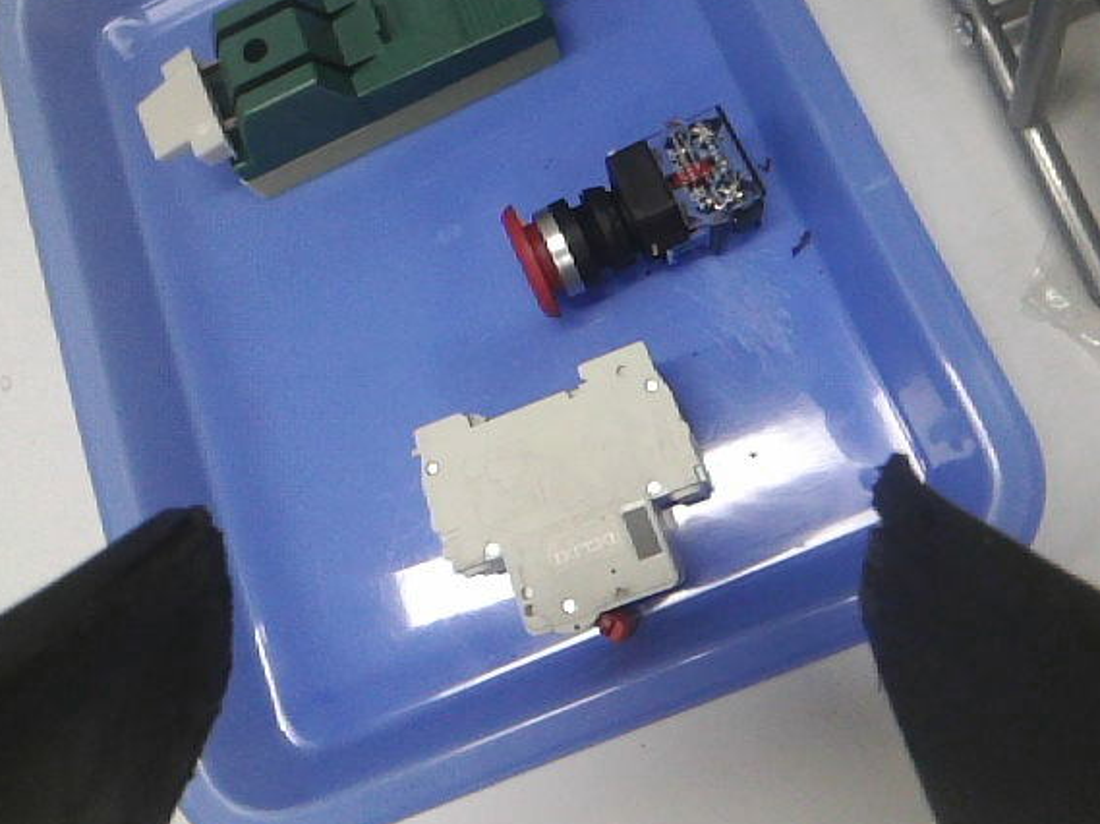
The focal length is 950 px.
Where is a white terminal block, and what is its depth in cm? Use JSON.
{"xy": [561, 486], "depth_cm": 26.3}
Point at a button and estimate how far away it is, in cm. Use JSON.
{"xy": [631, 219], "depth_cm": 28.2}
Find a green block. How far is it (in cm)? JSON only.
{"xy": [360, 51], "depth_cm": 31.3}
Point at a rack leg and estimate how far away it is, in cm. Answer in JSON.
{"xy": [1048, 142], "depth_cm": 27.6}
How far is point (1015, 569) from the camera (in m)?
0.083
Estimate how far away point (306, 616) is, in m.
0.307
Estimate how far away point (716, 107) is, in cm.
28.6
